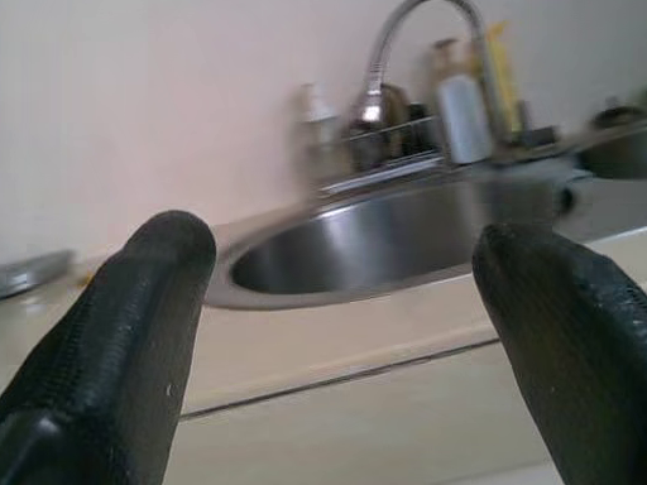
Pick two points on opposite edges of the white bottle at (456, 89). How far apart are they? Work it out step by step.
Real size ≈ 18.8 cm
Endpoints: (444, 40), (474, 162)
Apparent size = √((474 - 444)² + (162 - 40)²) = 126 px
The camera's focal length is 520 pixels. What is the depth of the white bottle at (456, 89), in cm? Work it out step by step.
Depth = focal length · real size / apparent size = 520 · 18.8 / 126 = 77.6 cm
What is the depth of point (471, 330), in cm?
26.1
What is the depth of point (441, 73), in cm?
79.1
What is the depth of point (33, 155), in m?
0.849
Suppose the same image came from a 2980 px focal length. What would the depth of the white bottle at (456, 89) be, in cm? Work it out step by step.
Depth = focal length · real size / apparent size = 2980 · 18.8 / 126 = 444.6 cm
